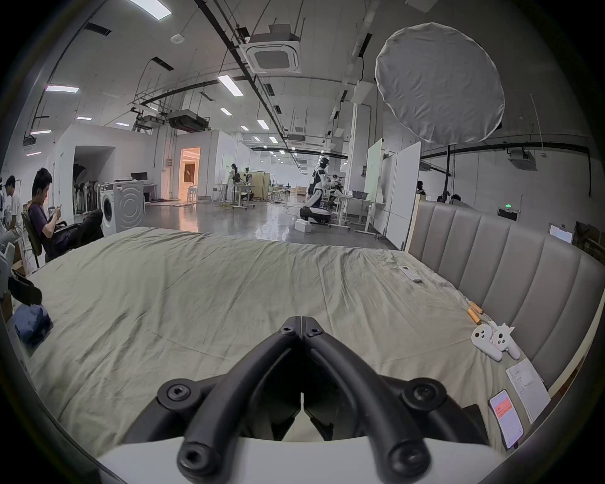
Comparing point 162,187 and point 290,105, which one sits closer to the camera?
point 162,187

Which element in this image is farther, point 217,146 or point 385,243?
point 217,146

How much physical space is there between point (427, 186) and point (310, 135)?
605.6 centimetres

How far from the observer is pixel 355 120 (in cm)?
501.4

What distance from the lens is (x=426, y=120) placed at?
77.8 cm

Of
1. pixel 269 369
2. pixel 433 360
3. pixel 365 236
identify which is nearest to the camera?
pixel 269 369

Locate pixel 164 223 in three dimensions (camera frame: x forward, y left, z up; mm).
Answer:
(3091, 2980, 403)

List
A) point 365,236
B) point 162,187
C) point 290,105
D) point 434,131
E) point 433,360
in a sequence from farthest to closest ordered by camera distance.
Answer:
point 290,105 → point 162,187 → point 365,236 → point 434,131 → point 433,360

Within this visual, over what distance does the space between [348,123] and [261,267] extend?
23.987ft

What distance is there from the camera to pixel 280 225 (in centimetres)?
375.9

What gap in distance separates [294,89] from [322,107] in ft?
4.42

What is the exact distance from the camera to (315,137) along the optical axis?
6.96 meters

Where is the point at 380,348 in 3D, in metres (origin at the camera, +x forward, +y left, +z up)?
(0.326, -0.172, -0.236)

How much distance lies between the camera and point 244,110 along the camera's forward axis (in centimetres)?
579.7

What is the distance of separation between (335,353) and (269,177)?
291.09 inches

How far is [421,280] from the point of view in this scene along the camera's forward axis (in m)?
0.65

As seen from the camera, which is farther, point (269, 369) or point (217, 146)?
point (217, 146)

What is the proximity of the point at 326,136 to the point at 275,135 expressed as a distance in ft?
7.25

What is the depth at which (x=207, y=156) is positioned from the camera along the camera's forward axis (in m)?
5.87

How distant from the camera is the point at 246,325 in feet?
1.20

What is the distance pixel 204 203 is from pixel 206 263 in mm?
6313

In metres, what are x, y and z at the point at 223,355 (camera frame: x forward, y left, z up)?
(0.276, 0.150, -0.215)

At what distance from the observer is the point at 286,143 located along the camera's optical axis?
6876 millimetres
